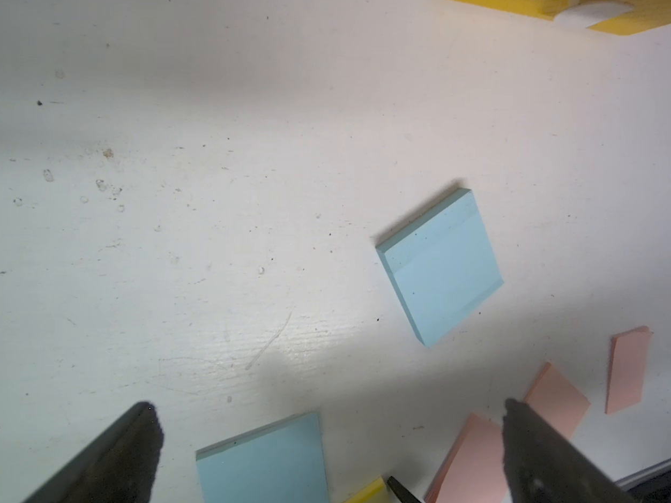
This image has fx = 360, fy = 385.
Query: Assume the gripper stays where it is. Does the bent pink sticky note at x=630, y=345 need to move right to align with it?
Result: No
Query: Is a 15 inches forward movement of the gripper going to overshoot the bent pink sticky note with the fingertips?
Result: Yes
